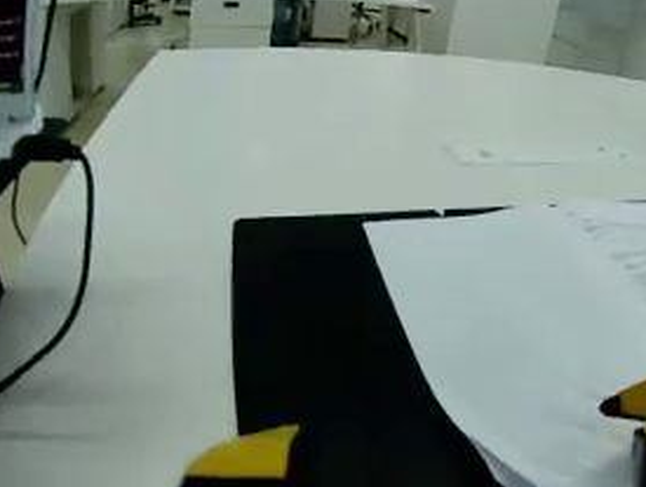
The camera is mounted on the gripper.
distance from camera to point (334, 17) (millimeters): 4737
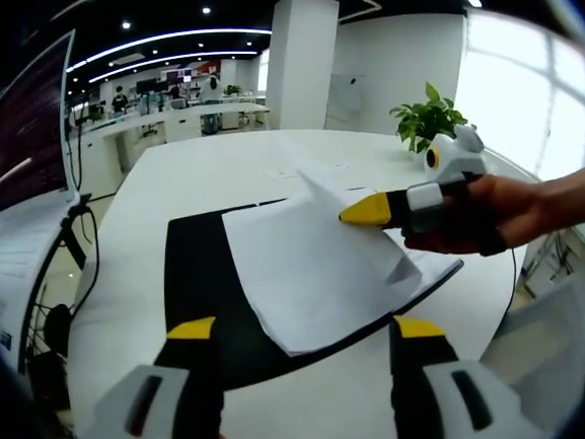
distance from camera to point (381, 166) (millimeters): 717
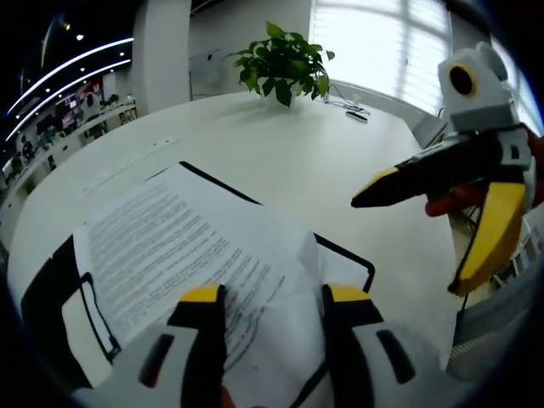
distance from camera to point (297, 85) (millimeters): 582
